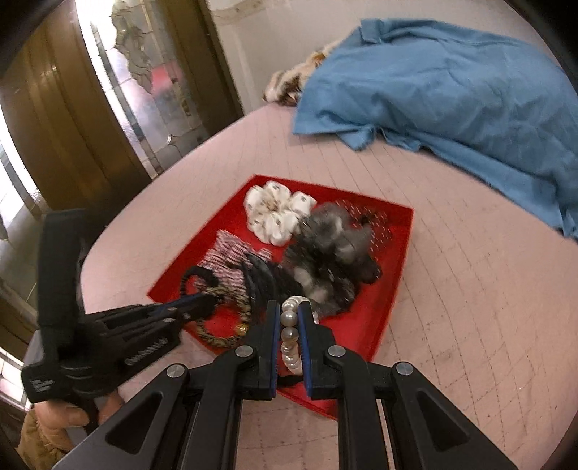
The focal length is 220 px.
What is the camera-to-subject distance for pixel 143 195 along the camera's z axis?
48.6 centimetres

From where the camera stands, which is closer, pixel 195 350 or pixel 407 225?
pixel 195 350

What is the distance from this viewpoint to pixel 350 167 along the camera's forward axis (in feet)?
1.184

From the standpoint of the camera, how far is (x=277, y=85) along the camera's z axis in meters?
0.597

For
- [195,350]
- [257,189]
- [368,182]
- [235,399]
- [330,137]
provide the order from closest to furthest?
[235,399] < [195,350] < [257,189] < [368,182] < [330,137]

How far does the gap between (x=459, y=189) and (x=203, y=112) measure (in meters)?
1.041

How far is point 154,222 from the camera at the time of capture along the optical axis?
14.89 inches

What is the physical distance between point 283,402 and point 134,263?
316mm

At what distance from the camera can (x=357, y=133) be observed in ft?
1.295

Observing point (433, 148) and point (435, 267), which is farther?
point (433, 148)

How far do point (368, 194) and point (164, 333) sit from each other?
30.9 cm

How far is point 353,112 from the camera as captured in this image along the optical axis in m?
0.414

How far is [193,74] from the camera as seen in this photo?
2.296 feet

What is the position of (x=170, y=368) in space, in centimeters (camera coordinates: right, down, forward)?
(-4.1, 4.3, 6.3)

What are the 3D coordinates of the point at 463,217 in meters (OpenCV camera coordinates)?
(0.262, -0.047, 0.246)

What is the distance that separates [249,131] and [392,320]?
57.4 centimetres

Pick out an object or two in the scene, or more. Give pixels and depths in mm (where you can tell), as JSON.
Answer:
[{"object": "blue cloth", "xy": [451, 79]}, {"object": "red tray", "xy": [399, 267], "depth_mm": 199}, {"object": "glass door", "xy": [155, 83]}, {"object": "pearl bracelet", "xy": [289, 336]}]

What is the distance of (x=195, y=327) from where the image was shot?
19.9 cm
